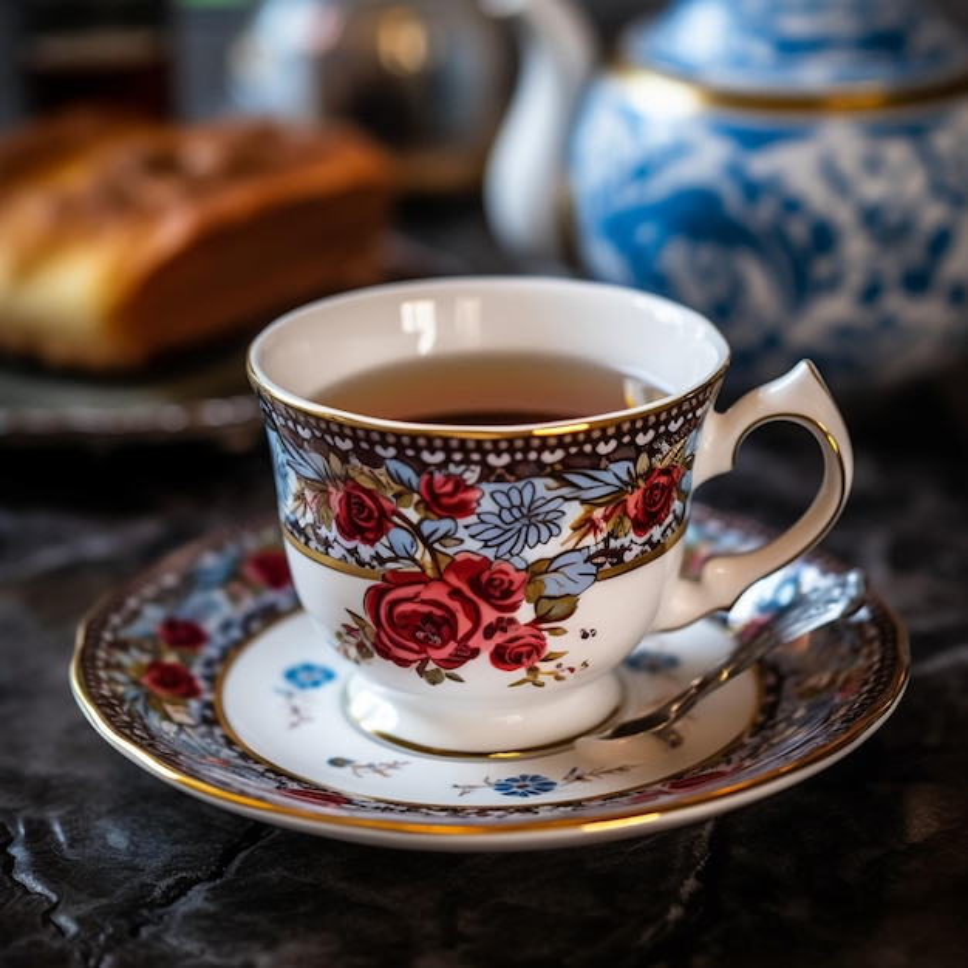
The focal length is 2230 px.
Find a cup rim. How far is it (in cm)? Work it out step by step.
Location: (473, 432)
Opposite edges: (246, 367), (729, 362)
Size in pixels = sqrt((729 - 246)^2 + (367 - 362)^2) = 483 px
True size: about 8.1 cm
Depth = focal length * true size / size in pixels = 2230 * 8.1 / 483 = 37.4 cm
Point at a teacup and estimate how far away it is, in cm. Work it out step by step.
Location: (509, 495)
Opposite edges: (286, 532), (848, 435)
Size in pixels = sqrt((848 - 286)^2 + (532 - 435)^2) = 570 px
True size: about 10.1 cm
Depth = focal length * true size / size in pixels = 2230 * 10.1 / 570 = 39.5 cm
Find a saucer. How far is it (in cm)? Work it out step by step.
Location: (325, 773)
Opposite edges: (78, 699), (875, 724)
Size in pixels = sqrt((875 - 78)^2 + (724 - 699)^2) = 797 px
True size: about 14.3 cm
Depth = focal length * true size / size in pixels = 2230 * 14.3 / 797 = 40.0 cm
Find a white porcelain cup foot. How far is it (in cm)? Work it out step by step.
Location: (481, 718)
Opposite edges: (351, 718), (617, 708)
Size in pixels = sqrt((617 - 351)^2 + (718 - 708)^2) = 266 px
True size: about 4.8 cm
Depth = focal length * true size / size in pixels = 2230 * 4.8 / 266 = 40.2 cm
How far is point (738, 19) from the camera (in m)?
0.532
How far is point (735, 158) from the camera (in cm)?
52.1
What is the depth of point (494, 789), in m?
0.382
